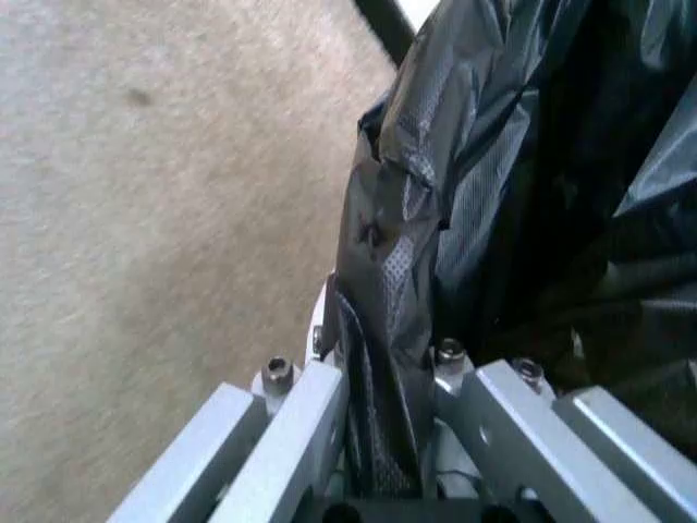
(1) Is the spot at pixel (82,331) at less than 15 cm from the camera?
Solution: Nope.
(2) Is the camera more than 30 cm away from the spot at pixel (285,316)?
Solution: Yep.
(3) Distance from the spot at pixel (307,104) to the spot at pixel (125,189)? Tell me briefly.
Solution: The distance is about 22.0 cm.
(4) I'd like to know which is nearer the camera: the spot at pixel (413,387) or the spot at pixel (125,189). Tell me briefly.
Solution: Looks like the spot at pixel (413,387).
